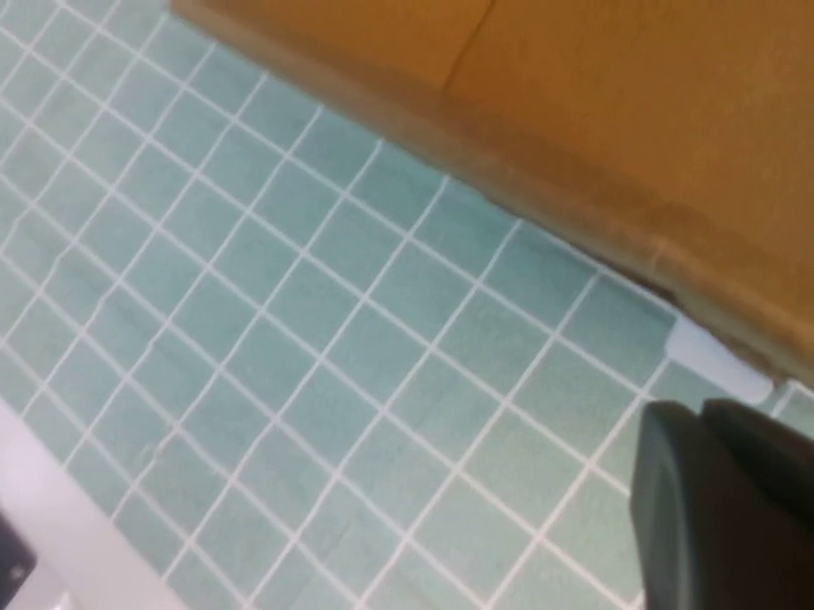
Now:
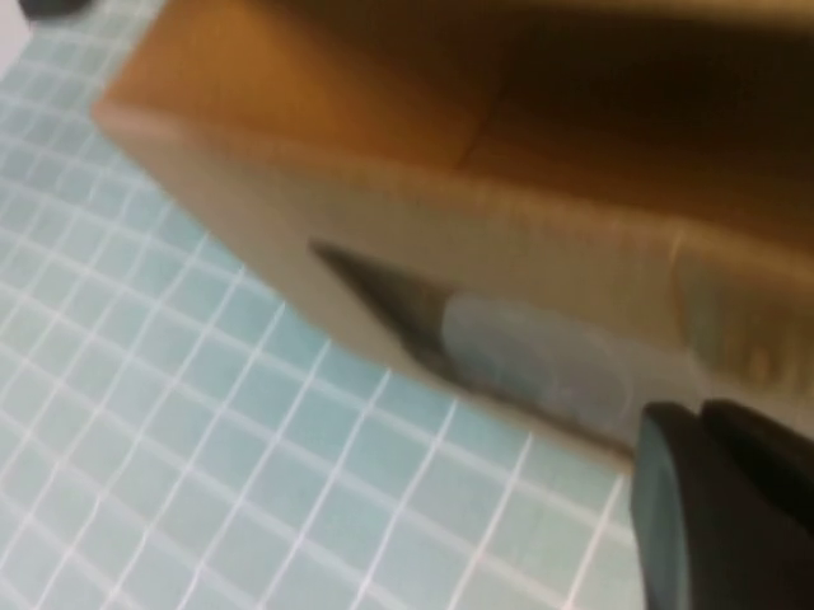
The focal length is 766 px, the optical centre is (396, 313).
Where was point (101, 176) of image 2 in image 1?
out of view
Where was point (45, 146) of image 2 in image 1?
out of view
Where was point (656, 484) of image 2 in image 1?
on the gripper
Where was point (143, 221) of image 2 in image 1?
out of view
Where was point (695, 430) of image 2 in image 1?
on the gripper
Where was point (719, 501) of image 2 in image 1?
on the gripper
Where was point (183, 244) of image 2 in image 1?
out of view
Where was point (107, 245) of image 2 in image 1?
out of view
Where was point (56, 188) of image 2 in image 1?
out of view
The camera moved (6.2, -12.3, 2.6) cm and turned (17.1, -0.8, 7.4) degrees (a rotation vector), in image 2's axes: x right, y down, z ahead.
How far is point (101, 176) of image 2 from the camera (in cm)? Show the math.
Same point in image 1: out of view, so can't triangulate
Estimated depth ~ 67.4 cm
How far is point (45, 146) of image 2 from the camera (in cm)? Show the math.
Same point in image 1: out of view, so can't triangulate
Estimated depth ~ 73.4 cm
